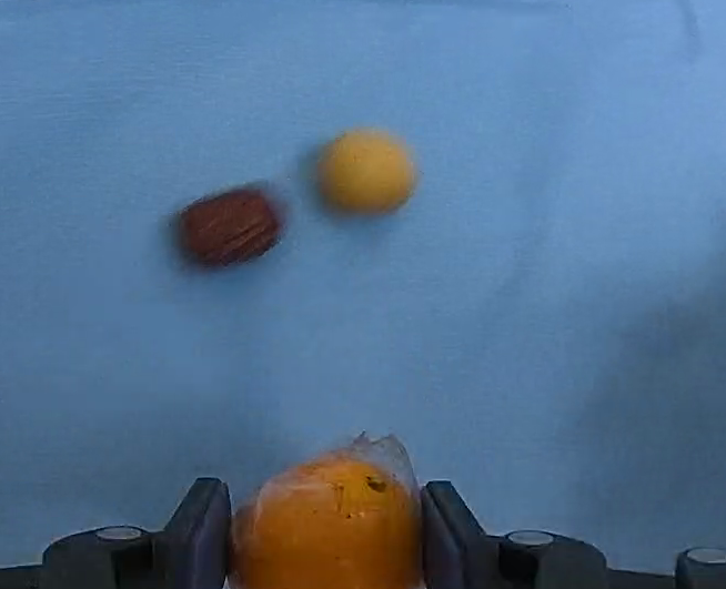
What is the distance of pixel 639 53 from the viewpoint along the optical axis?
0.957ft

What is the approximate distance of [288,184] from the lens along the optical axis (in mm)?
247

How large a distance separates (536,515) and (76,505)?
0.126m

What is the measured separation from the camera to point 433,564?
12.4 cm

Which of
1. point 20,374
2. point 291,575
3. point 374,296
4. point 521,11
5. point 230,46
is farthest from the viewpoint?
point 521,11

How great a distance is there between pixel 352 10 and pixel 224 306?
11.7 centimetres

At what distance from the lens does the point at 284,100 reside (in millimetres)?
258

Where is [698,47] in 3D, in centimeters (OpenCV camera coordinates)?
(13.4, -9.8, 29.9)

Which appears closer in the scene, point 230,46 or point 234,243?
point 234,243

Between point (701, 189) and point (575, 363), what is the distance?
0.087 m

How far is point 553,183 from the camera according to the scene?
0.264 m

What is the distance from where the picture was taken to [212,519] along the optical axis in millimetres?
123

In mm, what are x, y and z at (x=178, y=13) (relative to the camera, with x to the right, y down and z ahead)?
(-62, -95, 264)

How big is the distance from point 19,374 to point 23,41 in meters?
0.116

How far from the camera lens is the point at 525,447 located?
0.230 metres

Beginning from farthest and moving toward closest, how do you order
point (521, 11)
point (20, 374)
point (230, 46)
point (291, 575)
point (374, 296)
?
point (521, 11) → point (230, 46) → point (374, 296) → point (20, 374) → point (291, 575)

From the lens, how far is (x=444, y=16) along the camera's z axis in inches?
11.06

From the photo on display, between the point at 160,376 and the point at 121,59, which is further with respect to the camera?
the point at 121,59

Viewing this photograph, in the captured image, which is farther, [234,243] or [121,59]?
[121,59]

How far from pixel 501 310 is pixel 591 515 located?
0.066m

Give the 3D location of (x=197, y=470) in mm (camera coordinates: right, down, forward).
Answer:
(-44, 47, 212)

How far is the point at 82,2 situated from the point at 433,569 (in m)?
0.225

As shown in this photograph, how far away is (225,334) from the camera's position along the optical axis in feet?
0.747
